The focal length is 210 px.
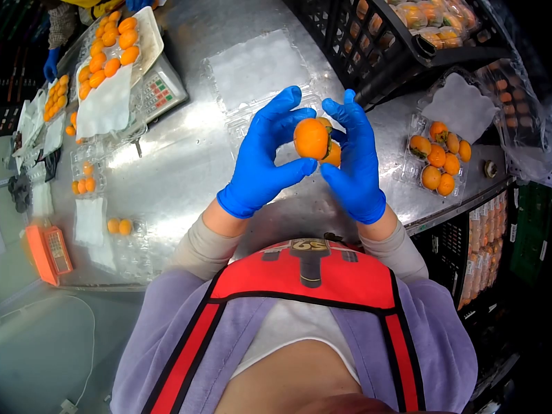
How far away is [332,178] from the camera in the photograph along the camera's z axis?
0.240m

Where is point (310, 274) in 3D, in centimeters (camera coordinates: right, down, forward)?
(4.0, 7.7, 23.4)

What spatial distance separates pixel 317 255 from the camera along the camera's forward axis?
27.5 cm

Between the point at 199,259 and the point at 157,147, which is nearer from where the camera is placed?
the point at 199,259

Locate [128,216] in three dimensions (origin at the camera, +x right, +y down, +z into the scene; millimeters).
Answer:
(-425, 30, 509)

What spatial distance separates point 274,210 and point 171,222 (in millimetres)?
270

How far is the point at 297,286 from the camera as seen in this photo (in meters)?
0.218

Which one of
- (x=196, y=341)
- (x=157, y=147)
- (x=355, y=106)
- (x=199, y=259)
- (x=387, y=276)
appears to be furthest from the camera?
(x=157, y=147)

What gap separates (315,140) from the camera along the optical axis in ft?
0.728

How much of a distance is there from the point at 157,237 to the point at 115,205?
6.90 inches

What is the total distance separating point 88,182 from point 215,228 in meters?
0.542

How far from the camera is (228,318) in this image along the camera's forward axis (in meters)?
0.189

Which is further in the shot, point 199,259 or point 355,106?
point 199,259

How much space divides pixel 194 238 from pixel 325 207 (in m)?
0.289

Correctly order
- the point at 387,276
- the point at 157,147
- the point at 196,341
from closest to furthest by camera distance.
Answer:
the point at 196,341 → the point at 387,276 → the point at 157,147

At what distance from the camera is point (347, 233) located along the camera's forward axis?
472mm

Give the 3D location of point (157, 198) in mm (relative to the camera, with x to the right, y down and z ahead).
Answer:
(-309, -21, 495)

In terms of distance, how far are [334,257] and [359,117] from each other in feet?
0.566

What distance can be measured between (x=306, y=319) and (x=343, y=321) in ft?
0.131

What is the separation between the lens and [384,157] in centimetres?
42.3

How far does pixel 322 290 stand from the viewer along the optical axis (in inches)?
8.46

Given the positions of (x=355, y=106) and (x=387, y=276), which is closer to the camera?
(x=355, y=106)

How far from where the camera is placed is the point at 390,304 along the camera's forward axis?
198 mm
